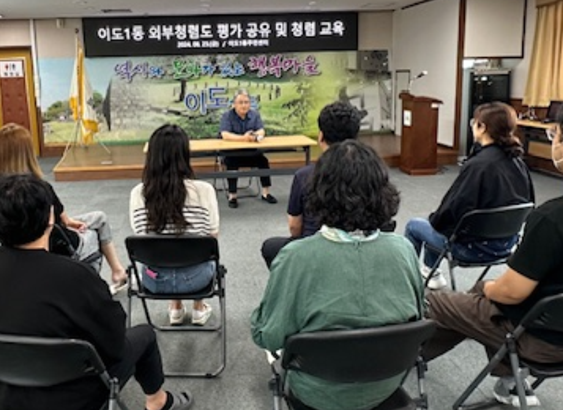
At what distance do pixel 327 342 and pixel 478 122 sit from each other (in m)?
1.85

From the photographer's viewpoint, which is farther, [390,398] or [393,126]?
[393,126]

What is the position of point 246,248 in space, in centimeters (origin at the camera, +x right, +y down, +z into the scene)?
(-30, 34, 386)

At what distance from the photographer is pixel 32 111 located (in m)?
8.13

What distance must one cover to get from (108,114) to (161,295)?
698 cm

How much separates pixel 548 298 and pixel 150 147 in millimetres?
1683

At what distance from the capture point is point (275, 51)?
8.37 metres

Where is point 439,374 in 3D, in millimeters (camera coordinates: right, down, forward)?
(712, 769, 2358)

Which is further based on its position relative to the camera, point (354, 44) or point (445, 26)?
point (354, 44)

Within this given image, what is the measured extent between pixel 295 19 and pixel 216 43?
1483 mm

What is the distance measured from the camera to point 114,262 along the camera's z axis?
2.86 meters

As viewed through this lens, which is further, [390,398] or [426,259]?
[426,259]

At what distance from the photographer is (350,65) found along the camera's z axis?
8838 millimetres

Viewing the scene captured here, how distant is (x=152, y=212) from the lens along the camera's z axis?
2.22 m

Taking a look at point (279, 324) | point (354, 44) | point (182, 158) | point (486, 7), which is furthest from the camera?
point (354, 44)

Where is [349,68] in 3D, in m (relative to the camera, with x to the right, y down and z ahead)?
(1.25, -2.58, 8.85)

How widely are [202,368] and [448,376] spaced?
1.14 metres

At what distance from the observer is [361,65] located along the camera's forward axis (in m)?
8.88

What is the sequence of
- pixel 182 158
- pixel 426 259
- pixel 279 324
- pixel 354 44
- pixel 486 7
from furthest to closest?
pixel 354 44 → pixel 486 7 → pixel 426 259 → pixel 182 158 → pixel 279 324

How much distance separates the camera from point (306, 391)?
1509mm

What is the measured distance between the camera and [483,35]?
6.87 metres

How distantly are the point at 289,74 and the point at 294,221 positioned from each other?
6742mm

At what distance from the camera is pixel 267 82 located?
8.64 m
